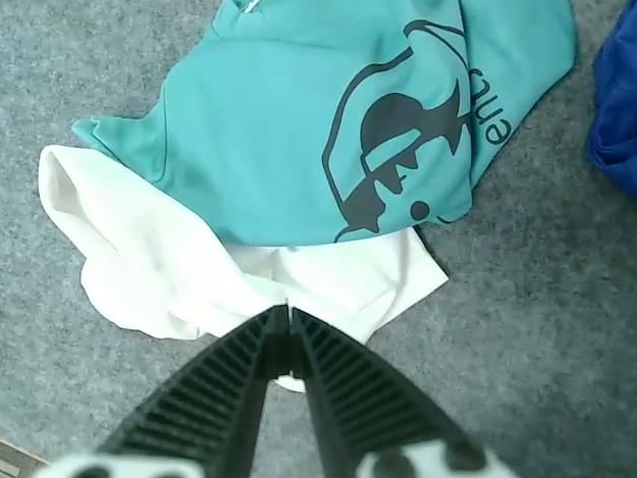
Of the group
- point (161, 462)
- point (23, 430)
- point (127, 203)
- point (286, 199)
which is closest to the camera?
point (161, 462)

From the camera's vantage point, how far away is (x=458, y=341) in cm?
25.1

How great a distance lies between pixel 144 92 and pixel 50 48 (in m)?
0.07

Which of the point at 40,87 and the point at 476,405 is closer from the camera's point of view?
the point at 476,405

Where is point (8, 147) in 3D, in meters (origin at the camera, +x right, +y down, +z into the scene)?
(-0.204, -0.060, 0.303)

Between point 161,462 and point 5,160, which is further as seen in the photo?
point 5,160

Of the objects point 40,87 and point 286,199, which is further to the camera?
point 40,87

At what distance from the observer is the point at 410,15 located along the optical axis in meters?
0.21

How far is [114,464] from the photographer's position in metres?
0.07

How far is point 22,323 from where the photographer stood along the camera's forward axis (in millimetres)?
296

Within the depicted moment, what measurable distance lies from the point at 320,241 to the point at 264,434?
0.403 ft

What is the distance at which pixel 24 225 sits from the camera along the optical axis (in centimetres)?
29.9

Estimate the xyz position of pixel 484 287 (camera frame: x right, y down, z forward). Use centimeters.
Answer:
(9.0, 2.7, 25.0)

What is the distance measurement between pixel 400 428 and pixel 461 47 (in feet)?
0.66

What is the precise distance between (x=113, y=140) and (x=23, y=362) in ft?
0.53

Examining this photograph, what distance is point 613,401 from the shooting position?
238 mm

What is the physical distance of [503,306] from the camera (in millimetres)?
248

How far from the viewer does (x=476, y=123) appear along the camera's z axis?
0.787 ft

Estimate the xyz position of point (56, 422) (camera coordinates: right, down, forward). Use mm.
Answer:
(-165, 116, 289)

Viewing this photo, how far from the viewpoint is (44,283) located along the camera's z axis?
29.5 cm

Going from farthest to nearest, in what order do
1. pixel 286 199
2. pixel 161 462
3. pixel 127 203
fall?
pixel 286 199, pixel 127 203, pixel 161 462

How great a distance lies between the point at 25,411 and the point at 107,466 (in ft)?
0.92

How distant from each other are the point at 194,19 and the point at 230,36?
46 mm
